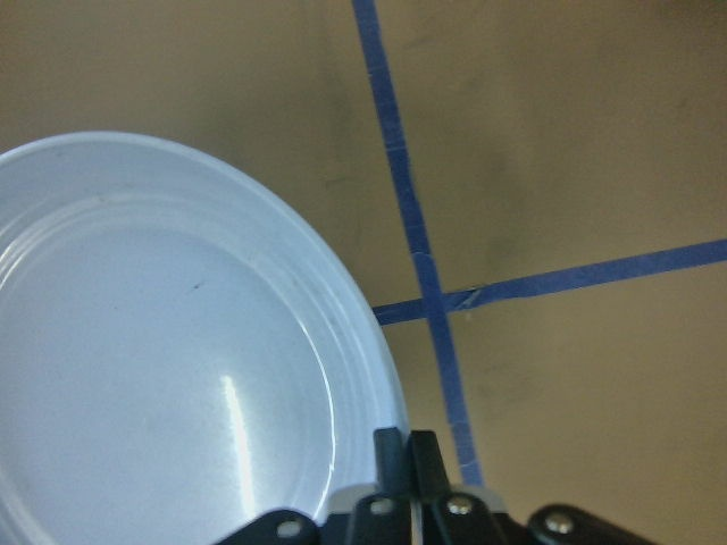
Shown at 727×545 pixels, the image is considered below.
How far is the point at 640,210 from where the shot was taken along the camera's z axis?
0.771ft

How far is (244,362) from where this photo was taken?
0.632 feet

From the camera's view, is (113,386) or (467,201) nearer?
(113,386)

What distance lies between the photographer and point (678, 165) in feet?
0.755

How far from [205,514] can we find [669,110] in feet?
0.835

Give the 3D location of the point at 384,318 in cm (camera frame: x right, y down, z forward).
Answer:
(0.7, 2.5, 26.0)

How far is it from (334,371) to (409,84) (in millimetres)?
137

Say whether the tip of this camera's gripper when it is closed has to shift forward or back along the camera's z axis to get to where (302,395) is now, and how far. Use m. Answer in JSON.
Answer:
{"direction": "forward", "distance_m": 0.029}

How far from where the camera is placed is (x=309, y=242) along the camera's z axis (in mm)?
179

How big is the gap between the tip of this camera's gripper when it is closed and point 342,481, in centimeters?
3.6

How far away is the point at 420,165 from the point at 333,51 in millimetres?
66

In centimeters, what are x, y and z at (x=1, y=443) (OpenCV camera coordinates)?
(-14.9, 7.0, 21.0)

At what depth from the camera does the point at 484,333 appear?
0.253 m

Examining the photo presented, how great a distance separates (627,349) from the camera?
245 mm

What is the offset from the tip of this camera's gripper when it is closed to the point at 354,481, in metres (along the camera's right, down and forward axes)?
(-0.016, 0.014, 0.022)

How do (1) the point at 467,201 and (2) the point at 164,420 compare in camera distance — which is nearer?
(2) the point at 164,420

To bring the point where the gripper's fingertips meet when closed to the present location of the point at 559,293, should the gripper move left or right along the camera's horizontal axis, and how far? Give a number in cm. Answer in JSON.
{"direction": "right", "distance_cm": 7.8}

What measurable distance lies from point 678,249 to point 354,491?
0.189 metres

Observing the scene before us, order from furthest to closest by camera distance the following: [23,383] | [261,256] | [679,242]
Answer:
[679,242] → [23,383] → [261,256]

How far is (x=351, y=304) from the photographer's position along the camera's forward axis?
0.584ft

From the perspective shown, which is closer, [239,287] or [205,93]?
[239,287]

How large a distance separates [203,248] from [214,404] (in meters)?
0.059

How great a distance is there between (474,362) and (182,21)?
0.712 feet

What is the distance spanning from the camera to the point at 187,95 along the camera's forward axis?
25.7 cm

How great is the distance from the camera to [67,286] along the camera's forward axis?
0.198m

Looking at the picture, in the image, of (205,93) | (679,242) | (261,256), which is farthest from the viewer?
(205,93)

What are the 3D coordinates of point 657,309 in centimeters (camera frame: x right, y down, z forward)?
(13.1, 1.9, 24.0)
